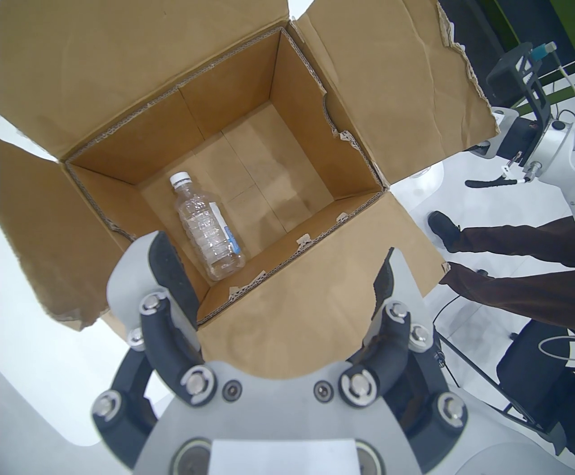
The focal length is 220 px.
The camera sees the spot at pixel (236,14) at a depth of 21.4 cm.
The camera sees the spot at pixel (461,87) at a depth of 19.4 cm.
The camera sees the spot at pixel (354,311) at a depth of 24.4 cm.
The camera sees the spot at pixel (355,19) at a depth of 20.7 cm.
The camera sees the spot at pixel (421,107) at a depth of 21.8 cm.
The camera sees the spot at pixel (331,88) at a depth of 24.8 cm.
